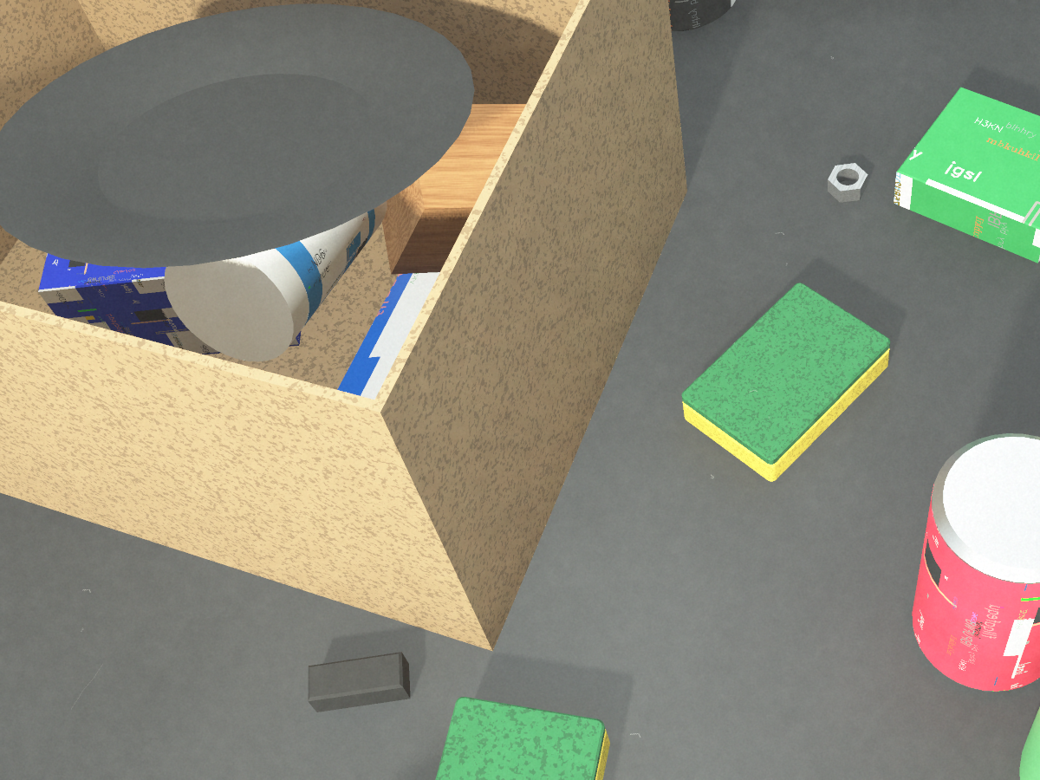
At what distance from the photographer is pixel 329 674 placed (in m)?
0.66

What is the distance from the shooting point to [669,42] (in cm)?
71.1

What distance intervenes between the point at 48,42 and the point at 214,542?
361 mm

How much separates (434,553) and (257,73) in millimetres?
275

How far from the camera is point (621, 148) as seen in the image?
2.228 feet

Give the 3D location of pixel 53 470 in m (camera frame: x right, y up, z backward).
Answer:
(-0.236, -0.040, -0.702)

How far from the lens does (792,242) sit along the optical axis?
77.9cm

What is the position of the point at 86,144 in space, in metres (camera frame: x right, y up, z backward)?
(-0.208, 0.118, -0.667)

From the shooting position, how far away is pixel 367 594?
2.217 feet

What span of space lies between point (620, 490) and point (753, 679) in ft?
0.40

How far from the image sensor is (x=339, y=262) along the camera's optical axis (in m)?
0.65

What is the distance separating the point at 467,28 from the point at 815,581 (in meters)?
0.35

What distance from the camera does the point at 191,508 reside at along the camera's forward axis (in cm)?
66.8

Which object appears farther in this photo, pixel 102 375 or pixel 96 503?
pixel 96 503

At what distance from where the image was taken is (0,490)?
773 mm

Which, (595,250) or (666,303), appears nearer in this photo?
(595,250)

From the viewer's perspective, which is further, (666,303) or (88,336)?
(666,303)
